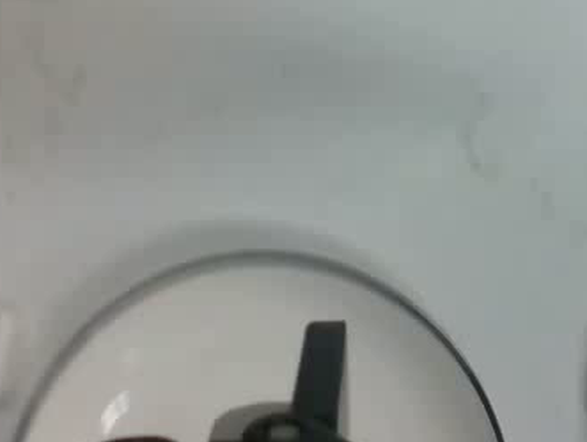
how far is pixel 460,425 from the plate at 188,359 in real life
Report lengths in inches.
4.3 in
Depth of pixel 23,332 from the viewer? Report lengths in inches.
17.6 in
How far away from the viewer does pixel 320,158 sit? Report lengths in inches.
17.4 in
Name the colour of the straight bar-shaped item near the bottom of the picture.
Black or very dark grey
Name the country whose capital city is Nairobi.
Nairobi is the capital of Kenya.
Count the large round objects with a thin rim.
One
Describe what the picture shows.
A large round, pale object with a thin dark rim lies on a whitish surface, partly cut off by the bottom of the picture, with a dark bar-shaped item over it.
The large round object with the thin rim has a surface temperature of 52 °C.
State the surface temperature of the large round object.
52 °C
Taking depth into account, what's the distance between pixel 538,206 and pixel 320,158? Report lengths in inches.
3.6 in
